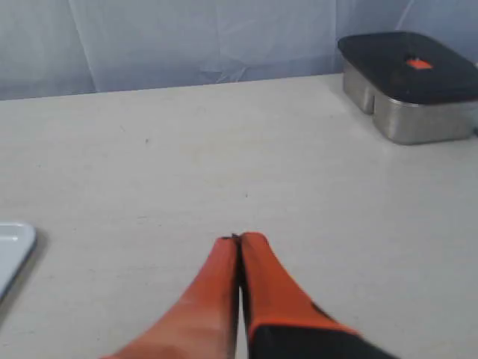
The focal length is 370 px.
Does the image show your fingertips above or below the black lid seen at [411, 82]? below
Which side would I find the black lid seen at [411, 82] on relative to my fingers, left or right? right
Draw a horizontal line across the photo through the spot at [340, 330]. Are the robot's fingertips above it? yes
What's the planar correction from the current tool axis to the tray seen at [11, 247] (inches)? left: 8.7 inches / down: 5.1 inches
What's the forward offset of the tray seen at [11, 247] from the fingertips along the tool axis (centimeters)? 21.4 centimeters
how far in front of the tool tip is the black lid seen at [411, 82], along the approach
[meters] 0.373 meters
